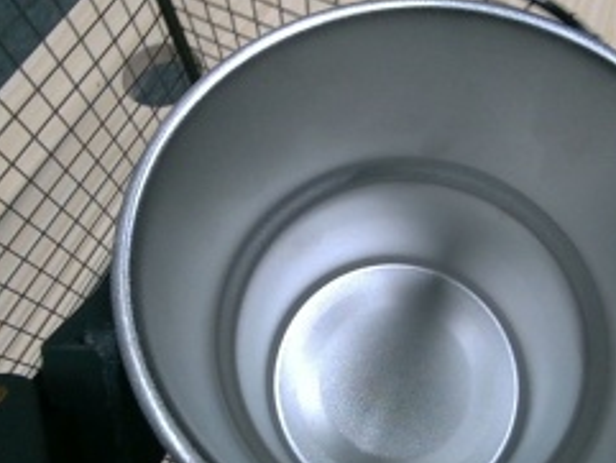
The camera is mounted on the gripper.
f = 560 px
Tell me the distance from the viewpoint to the surface at [121, 157].
(A) 33.1 cm (B) 48.2 cm
A

I need to know: is the surface at [400, 111] nearer the camera than the surface at [80, 208] is?
(A) Yes (B) No
A

Compute the depth of the surface at [509, 200] in camera coordinates.
(A) 9.7 cm (B) 5.8 cm (C) 27.1 cm (D) 16.2 cm
A

Now find how far the surface at [400, 111] is from the surface at [614, 24].
(A) 54.8 cm (B) 34.5 cm
B

